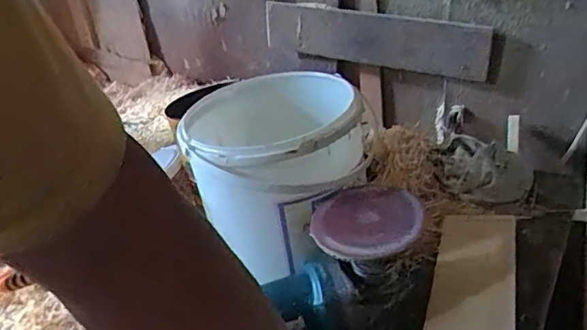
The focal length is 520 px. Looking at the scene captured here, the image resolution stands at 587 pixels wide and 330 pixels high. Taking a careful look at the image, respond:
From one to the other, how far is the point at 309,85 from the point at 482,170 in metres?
0.22

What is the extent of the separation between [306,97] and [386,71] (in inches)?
19.65

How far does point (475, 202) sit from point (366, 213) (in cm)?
22.0

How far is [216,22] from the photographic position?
4.491 ft

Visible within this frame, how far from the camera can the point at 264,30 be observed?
4.167ft

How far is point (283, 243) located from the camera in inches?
19.51

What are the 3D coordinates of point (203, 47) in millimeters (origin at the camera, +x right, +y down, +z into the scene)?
(-244, -320, 1425)

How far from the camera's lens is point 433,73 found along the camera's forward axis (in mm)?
972

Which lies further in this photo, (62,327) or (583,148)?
(583,148)

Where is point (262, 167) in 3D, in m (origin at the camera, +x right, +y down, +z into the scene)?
(-0.026, 0.002, 0.439)

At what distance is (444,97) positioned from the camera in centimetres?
102.7

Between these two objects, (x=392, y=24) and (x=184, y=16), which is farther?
(x=184, y=16)

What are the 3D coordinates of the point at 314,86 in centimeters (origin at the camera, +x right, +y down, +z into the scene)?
(2.3, -8.5, 57.1)

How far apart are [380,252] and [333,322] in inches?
3.45

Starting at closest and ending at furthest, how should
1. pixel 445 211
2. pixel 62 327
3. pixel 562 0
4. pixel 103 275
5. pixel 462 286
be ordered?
pixel 103 275 < pixel 462 286 < pixel 62 327 < pixel 445 211 < pixel 562 0

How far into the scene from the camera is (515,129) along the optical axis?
821 mm

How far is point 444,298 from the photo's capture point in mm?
495

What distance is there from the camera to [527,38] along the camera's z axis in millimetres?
844

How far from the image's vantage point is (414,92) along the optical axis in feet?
3.50

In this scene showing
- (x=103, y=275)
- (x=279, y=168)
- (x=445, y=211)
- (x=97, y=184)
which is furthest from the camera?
(x=445, y=211)

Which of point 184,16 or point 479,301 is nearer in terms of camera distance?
point 479,301

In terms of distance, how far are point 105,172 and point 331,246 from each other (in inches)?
9.21

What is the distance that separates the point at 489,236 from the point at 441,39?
18.82 inches
